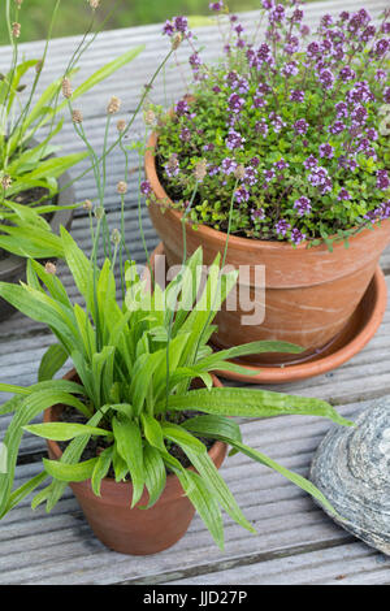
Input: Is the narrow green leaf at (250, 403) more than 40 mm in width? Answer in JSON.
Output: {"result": false}
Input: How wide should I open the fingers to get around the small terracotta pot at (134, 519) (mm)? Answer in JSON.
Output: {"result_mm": 156}
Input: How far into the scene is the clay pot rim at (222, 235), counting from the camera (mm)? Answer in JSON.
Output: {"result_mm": 983}
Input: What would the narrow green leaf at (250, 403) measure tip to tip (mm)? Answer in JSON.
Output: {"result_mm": 143}
